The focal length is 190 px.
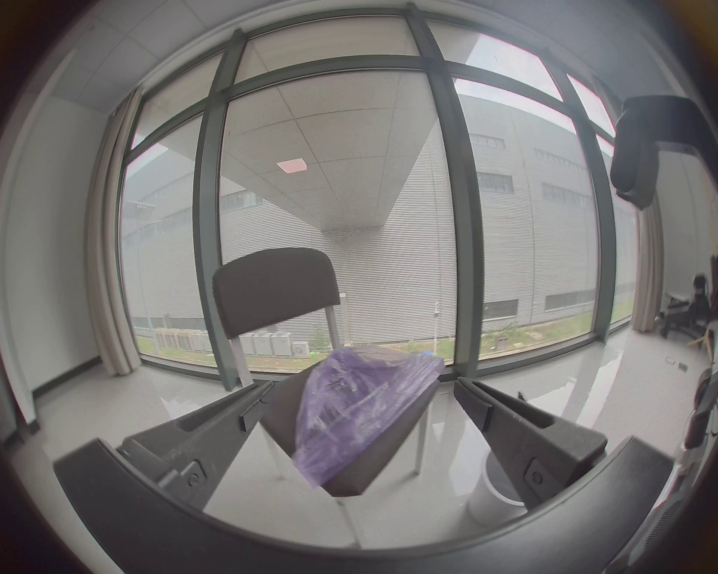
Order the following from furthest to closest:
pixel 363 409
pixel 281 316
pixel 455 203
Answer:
1. pixel 455 203
2. pixel 281 316
3. pixel 363 409

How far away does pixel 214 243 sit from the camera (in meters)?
0.991

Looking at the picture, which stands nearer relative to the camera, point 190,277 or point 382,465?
point 382,465

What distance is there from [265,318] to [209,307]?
786mm

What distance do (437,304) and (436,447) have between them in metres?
0.703

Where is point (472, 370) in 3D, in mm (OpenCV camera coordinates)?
(618, 455, 927)

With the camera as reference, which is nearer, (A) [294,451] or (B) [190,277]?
(A) [294,451]

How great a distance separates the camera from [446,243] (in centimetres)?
98.3

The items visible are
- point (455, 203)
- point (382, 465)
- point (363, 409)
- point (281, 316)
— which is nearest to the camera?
point (382, 465)

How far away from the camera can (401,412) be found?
34.0cm

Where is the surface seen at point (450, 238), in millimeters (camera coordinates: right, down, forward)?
(485, -262, 978)

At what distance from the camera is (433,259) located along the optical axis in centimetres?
100.2

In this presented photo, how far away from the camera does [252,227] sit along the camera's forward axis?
3.373 feet

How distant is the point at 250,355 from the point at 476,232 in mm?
1517

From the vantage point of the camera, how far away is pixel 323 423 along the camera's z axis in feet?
0.995

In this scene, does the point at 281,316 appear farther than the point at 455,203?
No

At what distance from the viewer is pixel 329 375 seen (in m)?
0.444

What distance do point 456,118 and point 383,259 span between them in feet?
2.854

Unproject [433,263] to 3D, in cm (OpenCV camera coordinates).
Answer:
(39.4, -13.0, 100.4)

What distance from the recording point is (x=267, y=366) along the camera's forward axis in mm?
1159

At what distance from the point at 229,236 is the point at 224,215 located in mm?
144

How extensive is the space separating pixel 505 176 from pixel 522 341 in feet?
3.413

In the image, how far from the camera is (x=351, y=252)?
1.023 m
